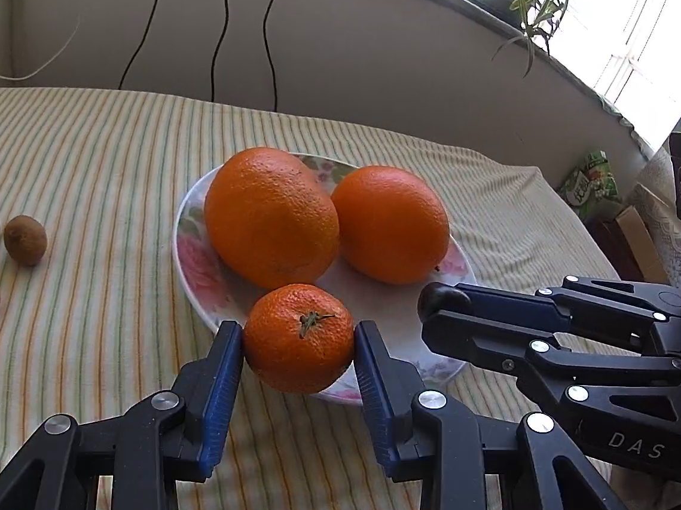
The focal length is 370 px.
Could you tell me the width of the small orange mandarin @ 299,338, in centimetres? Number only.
3.4
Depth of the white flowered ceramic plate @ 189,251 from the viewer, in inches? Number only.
6.7
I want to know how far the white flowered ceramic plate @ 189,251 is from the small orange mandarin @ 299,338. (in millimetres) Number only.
87
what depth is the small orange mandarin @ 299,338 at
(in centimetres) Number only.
10.4
